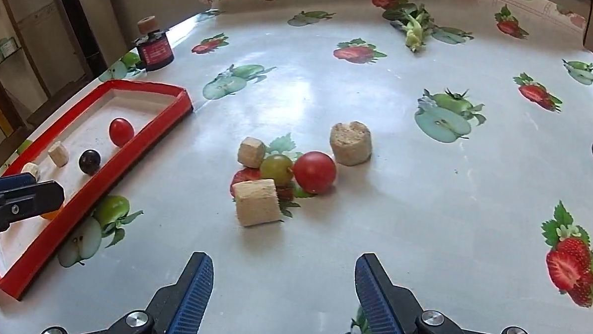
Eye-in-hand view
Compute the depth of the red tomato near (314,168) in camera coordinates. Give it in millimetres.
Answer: 224
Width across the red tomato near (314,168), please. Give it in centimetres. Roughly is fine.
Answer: 3
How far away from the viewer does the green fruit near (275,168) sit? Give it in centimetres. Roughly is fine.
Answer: 24
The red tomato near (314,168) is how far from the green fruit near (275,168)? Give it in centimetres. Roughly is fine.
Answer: 3
